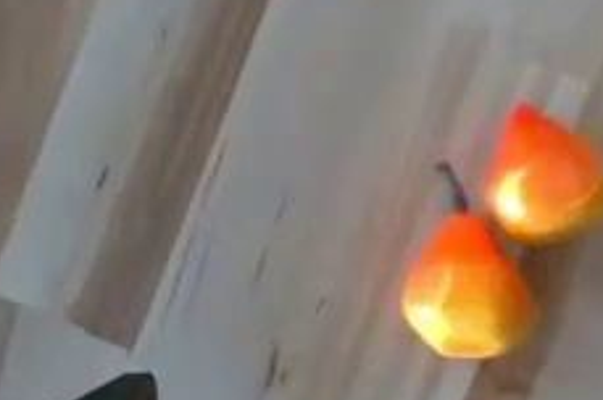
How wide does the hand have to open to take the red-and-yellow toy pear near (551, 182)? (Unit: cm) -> Looks like 2.8 cm.
